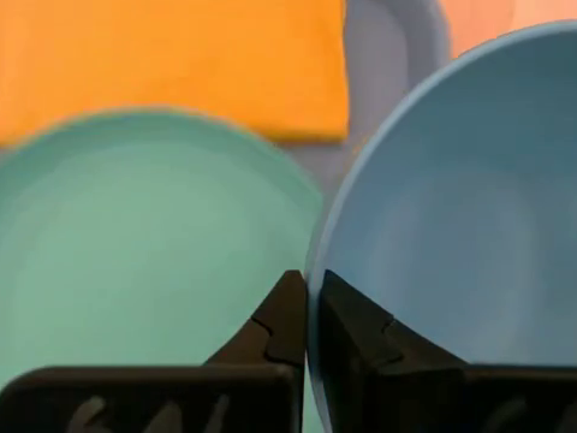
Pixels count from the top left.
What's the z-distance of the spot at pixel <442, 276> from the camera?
134 mm.
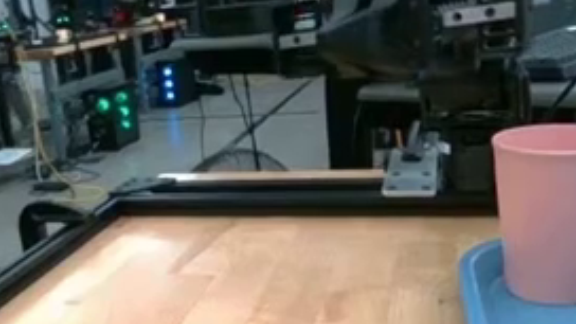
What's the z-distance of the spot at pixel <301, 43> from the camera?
533 mm.
